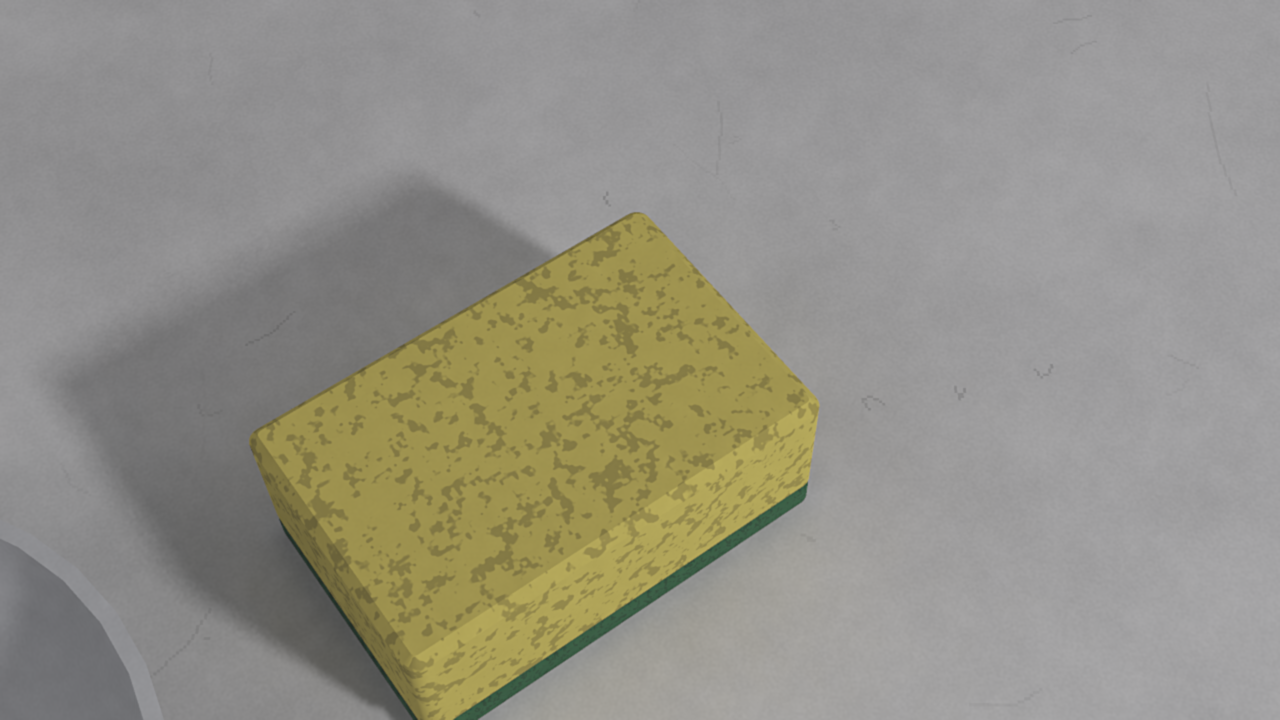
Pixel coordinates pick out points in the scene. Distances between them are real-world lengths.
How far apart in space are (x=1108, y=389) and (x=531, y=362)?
0.398ft

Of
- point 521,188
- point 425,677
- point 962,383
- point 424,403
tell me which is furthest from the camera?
point 521,188

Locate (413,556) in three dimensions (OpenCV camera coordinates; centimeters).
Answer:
(-3.8, 3.3, 28.9)

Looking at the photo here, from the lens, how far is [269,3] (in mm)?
410

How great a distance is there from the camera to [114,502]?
335mm

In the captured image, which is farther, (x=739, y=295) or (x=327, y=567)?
(x=739, y=295)

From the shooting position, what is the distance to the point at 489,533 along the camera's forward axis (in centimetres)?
29.1

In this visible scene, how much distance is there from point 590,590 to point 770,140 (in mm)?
130

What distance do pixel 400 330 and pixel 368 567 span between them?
0.081m

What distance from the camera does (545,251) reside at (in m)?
0.368

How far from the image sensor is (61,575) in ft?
0.942

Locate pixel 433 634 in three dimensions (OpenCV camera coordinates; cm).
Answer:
(-3.4, 4.5, 28.1)

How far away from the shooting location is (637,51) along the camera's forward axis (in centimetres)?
40.0

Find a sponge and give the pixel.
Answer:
(538, 468)

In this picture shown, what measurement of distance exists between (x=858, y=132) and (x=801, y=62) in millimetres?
24

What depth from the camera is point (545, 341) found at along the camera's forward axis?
0.312 meters

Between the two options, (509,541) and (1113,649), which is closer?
(509,541)

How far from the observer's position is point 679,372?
0.308 metres
